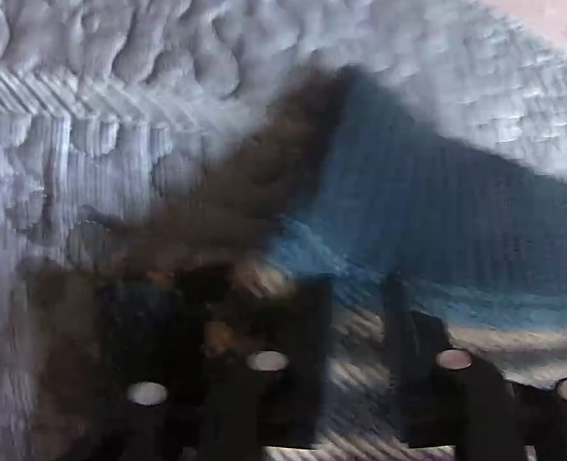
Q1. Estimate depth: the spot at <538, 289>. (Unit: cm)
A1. Maybe 17.1 cm.

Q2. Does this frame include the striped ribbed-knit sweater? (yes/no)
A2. yes

